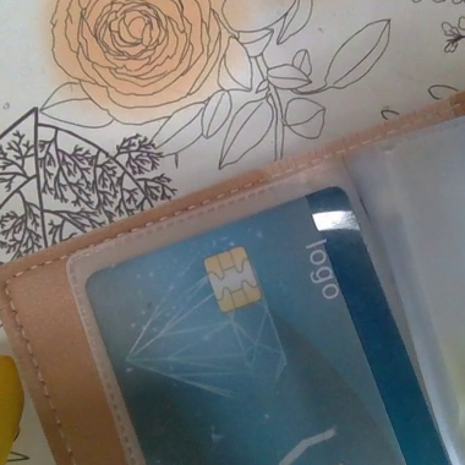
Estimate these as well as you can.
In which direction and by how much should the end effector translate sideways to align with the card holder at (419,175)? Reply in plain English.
To be in line with the card holder at (419,175), the fingertips should slide 0.034 m right.
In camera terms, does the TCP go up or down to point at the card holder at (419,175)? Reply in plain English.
As shown by the wrist cam, the gripper reaches the card holder at (419,175) in aim by moving up.
